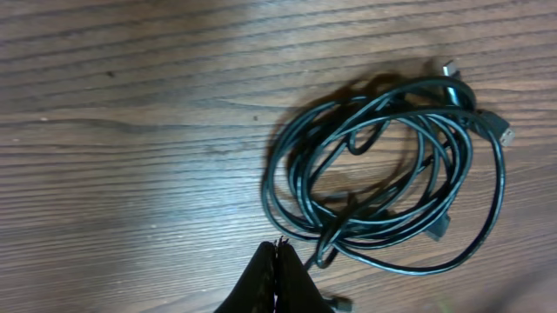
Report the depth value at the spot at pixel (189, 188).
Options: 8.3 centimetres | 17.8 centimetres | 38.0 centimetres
17.8 centimetres
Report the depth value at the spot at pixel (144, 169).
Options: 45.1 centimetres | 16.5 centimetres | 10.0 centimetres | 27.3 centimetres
16.5 centimetres
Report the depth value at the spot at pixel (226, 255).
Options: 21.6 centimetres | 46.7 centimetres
21.6 centimetres
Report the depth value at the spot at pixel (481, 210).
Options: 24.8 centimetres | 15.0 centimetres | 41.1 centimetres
24.8 centimetres
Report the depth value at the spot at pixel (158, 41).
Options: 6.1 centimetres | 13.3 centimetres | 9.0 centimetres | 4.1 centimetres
13.3 centimetres
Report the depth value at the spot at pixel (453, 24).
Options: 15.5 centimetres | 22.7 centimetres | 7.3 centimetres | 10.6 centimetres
15.5 centimetres
